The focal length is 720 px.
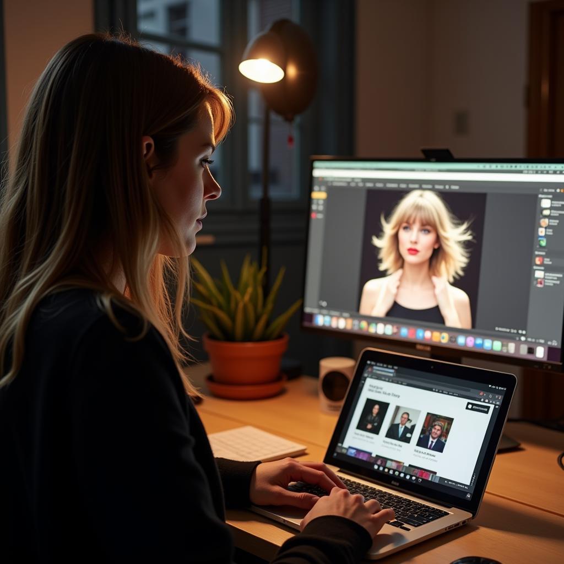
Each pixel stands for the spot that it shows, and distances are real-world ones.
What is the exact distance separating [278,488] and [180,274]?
0.34 metres

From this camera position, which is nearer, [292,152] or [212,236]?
[212,236]

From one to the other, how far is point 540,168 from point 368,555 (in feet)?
2.42

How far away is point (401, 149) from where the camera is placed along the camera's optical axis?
3.21 meters

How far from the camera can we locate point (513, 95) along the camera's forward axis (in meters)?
3.01

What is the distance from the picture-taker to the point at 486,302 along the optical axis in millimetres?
1324

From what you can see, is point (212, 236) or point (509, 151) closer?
point (212, 236)

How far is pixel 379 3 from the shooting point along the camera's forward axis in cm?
302

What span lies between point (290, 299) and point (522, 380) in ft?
3.44

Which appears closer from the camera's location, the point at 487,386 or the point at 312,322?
the point at 487,386

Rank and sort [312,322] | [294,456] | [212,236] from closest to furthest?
[294,456] < [312,322] < [212,236]

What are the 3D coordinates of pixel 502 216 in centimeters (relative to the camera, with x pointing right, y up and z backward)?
(40, 12, -131)

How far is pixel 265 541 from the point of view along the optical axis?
37.6 inches

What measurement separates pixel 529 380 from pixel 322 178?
187 centimetres

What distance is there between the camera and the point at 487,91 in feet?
10.1

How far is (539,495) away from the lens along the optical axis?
1095 mm

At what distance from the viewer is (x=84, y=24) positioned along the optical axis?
2035mm

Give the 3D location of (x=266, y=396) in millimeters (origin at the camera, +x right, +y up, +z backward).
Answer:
(-35, -255, -1613)

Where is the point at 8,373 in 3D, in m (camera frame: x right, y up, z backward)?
(-0.29, -0.10, -0.77)

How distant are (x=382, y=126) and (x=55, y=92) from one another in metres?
2.42

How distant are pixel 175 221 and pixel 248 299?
2.25 feet

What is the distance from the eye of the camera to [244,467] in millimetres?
1081

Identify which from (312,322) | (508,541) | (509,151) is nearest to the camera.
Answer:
(508,541)
